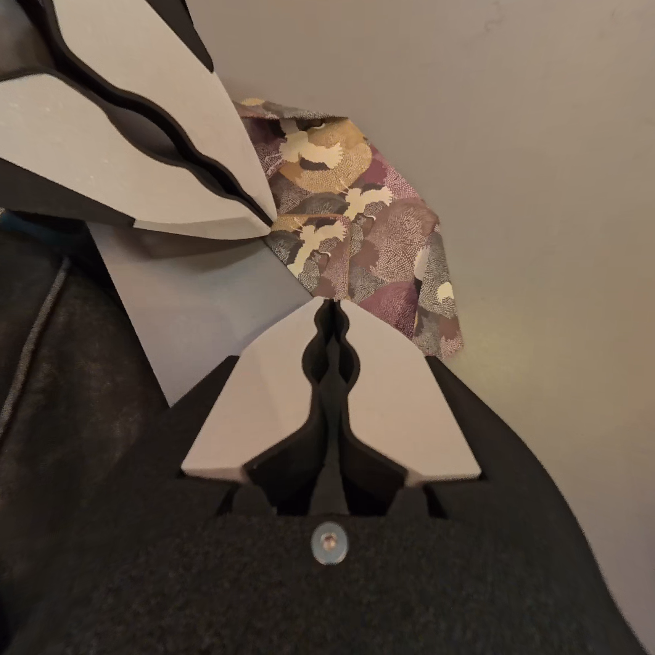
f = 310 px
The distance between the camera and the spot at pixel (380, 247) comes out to 148 millimeters.
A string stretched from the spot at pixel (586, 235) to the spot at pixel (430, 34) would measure 126 millimeters.
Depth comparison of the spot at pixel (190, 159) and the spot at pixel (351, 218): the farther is the spot at pixel (351, 218).
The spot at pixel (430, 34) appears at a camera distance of 154 millimeters.
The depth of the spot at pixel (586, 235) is 143 millimeters.
